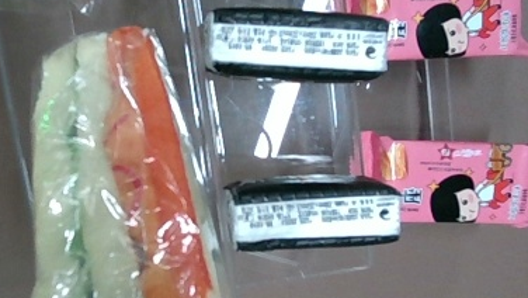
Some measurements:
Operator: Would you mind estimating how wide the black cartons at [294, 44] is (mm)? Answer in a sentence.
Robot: The estimated width of the black cartons at [294, 44] is 28 mm.
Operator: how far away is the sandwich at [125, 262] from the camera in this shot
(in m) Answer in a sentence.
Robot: Along the camera's viewing axis, the sandwich at [125, 262] is 0.143 m out.
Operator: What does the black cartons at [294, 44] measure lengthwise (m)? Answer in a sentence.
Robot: End to end, the black cartons at [294, 44] spans about 0.074 m.
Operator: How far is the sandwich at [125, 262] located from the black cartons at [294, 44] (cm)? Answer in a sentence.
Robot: The direct distance between the sandwich at [125, 262] and the black cartons at [294, 44] works out to 11.9 cm.
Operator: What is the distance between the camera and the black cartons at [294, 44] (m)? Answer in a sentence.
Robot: The black cartons at [294, 44] lies at roughly 0.218 m from the camera.
